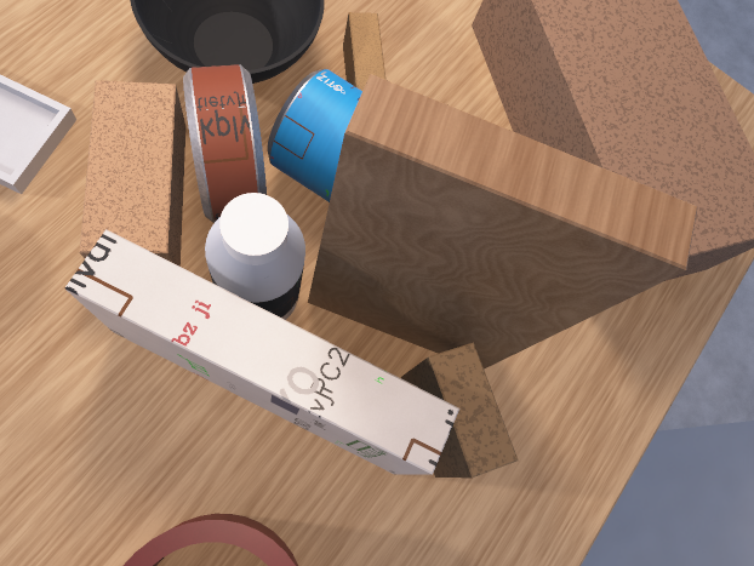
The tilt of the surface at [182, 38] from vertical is 45 deg.
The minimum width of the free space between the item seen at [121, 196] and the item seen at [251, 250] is 2cm.
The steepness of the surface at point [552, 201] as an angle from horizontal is 0 deg.
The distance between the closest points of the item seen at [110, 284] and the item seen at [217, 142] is 4cm.
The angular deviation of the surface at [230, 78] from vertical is 67 deg.
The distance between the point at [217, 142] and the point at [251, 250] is 7cm.
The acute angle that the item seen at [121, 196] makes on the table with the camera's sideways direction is 87 deg.
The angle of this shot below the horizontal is 70 deg.
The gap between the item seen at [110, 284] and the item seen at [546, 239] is 4cm.
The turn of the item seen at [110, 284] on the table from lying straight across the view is 25 deg.
